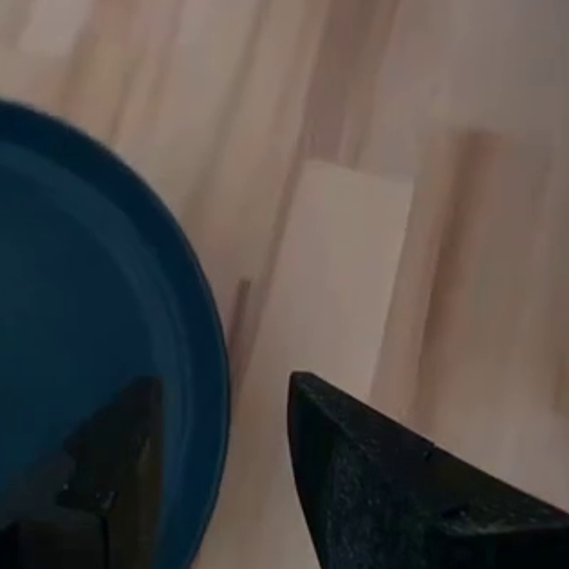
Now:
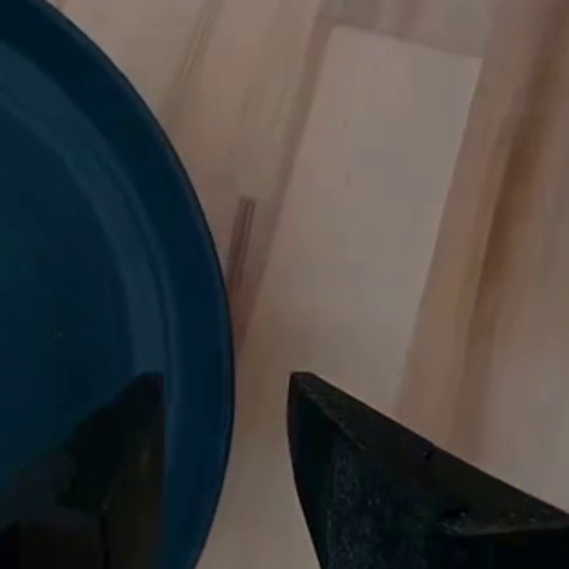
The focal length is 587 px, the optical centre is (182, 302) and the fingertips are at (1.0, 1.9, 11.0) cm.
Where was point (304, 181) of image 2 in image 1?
[287, 265]
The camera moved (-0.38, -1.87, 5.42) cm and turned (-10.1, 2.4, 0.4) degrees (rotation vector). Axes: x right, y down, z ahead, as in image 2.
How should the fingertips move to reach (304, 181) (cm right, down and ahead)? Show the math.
Same point in image 1: (287, 265)
Lens distortion: small
Without the rotation = (287, 265) rotated by (10.1, -2.4, -0.4) degrees = (264, 159)
Shift in x = 264 - 304 = -40 px
Pixels from centre = 264 - 182 = 82 px
Depth = (focal length * move right - pixels from centre * move ahead) / shift = (587 * (-0.38) - 82 * 5.42) / (-40) = (-223.06 - 444.44) / (-40) = -667.5 / (-40) = 16.7 cm
Right of the camera = (x - centre x) * depth / focal length = (304 - 182) * 16.7 / 587 = 3.5 cm
Down from the camera = (y - centre y) * depth / focal length = (181 - 302) * 16.7 / 587 = -3.4 cm
Offset = (right, down, depth) - fingertips = (3.5, -3.4, 16.7) - (1.0, 1.9, 11.0) = (2.5, -5.3, 5.7) cm
Between the fingers? no
